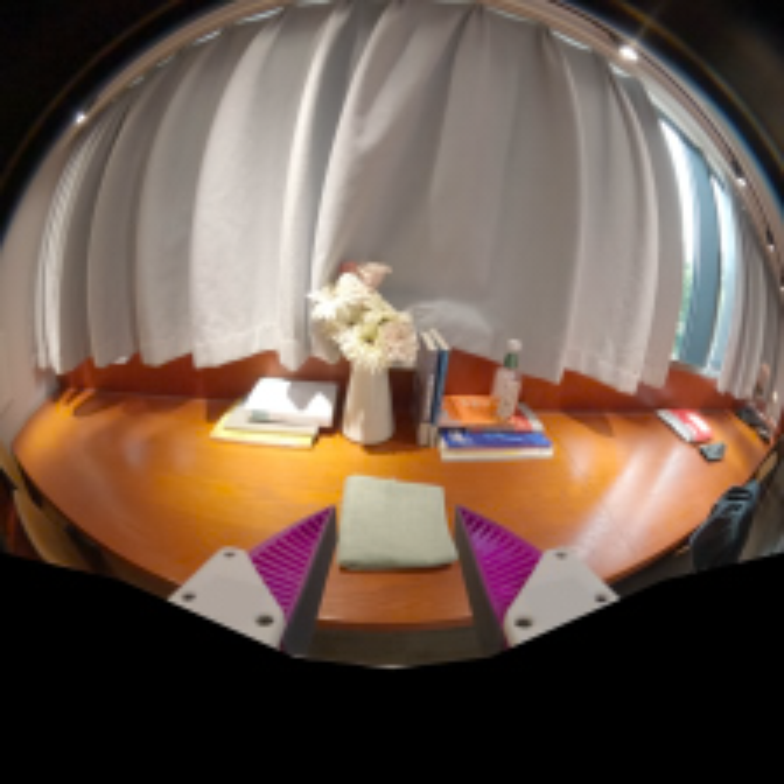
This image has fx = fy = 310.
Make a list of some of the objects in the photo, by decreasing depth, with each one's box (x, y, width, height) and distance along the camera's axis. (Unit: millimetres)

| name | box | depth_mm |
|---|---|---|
| orange book | [438, 396, 104, 34] | 774 |
| white book | [245, 378, 91, 49] | 738 |
| white book | [224, 402, 94, 36] | 724 |
| blue book | [441, 427, 112, 21] | 717 |
| clear bottle | [490, 340, 32, 80] | 705 |
| white vase | [343, 364, 53, 80] | 698 |
| white book | [438, 438, 115, 24] | 681 |
| yellow book | [210, 410, 105, 38] | 681 |
| upright book | [413, 332, 25, 112] | 651 |
| white flower | [308, 262, 108, 109] | 576 |
| folded green cloth | [336, 476, 122, 94] | 496 |

